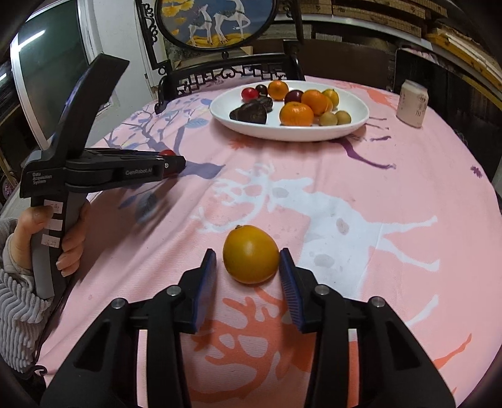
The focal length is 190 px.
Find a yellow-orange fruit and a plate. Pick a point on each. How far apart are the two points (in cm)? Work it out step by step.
Yellow-orange fruit: at (250, 254), depth ≈ 11.1 cm
Plate: at (355, 126), depth ≈ 19.4 cm
Gap across the image ≈ 17.8 cm
Depth gap = 19.4 - 11.1 = 8.3 cm
Distance = sqrt(gap across the image^2 + depth gap^2) = sqrt(17.8^2 + 8.3^2) = 19.6 cm
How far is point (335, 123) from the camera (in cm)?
22.9
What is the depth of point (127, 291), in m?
0.125
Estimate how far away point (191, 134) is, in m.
0.280
